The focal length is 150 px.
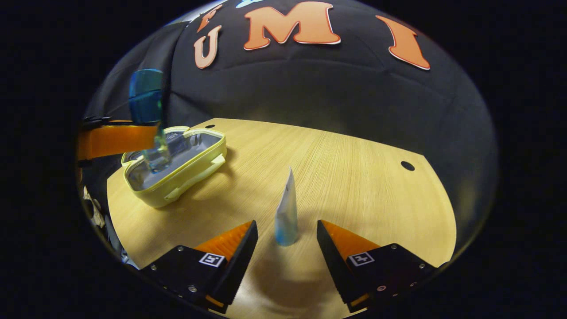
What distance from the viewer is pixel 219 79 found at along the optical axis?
50.6 cm

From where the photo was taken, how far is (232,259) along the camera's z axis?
0.071 meters

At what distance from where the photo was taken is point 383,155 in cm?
36.2

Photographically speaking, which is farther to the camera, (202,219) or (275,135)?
(275,135)

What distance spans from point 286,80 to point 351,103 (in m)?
0.237

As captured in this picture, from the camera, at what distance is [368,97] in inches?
13.45

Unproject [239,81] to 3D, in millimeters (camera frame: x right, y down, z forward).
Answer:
(-191, -394, 485)

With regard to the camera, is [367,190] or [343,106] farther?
[343,106]

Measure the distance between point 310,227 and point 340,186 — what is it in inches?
4.68

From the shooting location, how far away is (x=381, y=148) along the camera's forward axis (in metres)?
0.397

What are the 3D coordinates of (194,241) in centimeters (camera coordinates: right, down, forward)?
(-14.5, 14.2, 16.0)

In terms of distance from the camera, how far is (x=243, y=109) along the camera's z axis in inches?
23.42

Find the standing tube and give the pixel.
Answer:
[287, 212]

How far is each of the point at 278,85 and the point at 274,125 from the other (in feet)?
0.620

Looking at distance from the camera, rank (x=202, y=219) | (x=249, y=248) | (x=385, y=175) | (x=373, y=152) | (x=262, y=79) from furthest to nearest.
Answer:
(x=262, y=79) > (x=373, y=152) > (x=385, y=175) > (x=202, y=219) > (x=249, y=248)

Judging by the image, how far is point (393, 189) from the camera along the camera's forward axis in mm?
244

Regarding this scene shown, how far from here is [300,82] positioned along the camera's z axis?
1.334 feet

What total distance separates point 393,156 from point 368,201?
9.87 inches
